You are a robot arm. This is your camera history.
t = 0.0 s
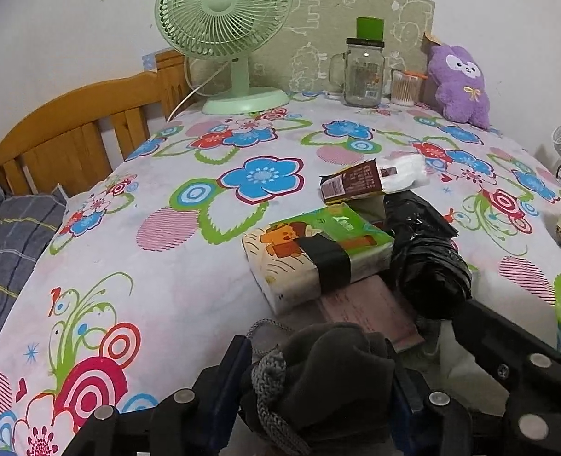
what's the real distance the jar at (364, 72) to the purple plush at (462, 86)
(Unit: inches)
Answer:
8.5 inches
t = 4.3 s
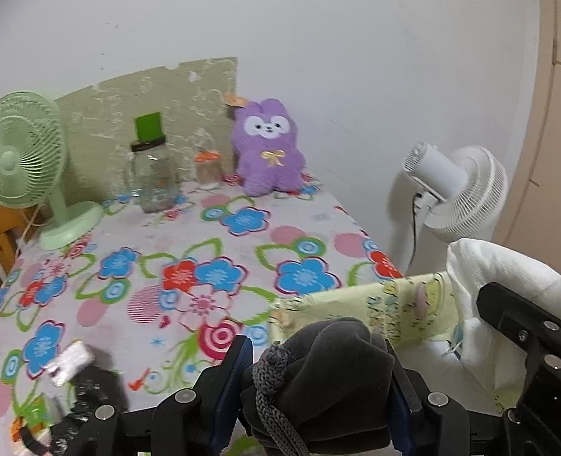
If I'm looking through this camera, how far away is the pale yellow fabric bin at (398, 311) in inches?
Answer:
7.9 inches
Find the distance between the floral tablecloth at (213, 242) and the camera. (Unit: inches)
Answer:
16.4 inches
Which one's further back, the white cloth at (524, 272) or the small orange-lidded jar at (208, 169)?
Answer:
The small orange-lidded jar
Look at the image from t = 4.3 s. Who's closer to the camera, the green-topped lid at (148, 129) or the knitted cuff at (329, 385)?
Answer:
The knitted cuff
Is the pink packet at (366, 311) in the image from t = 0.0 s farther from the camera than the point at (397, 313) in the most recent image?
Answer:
No
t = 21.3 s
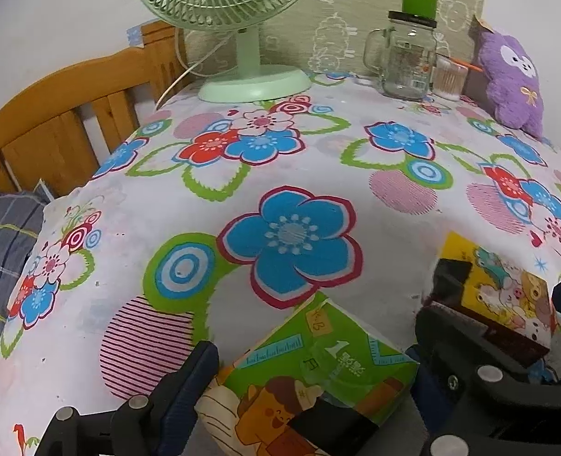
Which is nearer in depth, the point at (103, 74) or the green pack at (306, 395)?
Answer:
The green pack at (306, 395)
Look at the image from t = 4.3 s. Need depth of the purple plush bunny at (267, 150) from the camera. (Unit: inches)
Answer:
20.9 inches
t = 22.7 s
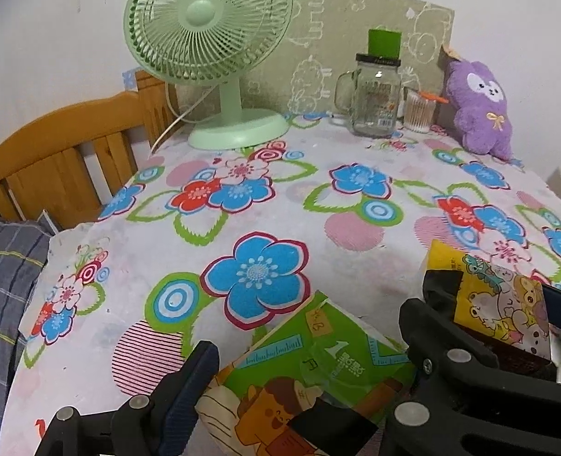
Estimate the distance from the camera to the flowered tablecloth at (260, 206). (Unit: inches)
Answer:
11.2 inches
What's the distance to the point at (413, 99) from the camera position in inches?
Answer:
17.5 inches
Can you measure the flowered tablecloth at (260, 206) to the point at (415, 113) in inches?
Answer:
14.8 inches
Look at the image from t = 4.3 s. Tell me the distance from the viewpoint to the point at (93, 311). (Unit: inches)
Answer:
11.8 inches
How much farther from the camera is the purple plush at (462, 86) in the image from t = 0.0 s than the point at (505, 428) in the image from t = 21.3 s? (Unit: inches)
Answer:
16.1 inches
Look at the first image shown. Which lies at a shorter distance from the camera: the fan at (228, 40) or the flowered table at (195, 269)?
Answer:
The flowered table
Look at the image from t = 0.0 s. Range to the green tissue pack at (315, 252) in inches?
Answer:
5.4 inches
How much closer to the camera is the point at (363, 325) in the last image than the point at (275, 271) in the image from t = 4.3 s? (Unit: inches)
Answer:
10.1 inches
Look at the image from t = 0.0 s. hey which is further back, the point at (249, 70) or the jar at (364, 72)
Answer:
The point at (249, 70)
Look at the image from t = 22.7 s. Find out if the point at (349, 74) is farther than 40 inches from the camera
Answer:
No
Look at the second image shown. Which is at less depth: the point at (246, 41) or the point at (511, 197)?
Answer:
The point at (246, 41)
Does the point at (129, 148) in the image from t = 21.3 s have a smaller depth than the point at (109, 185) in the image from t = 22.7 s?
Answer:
Yes
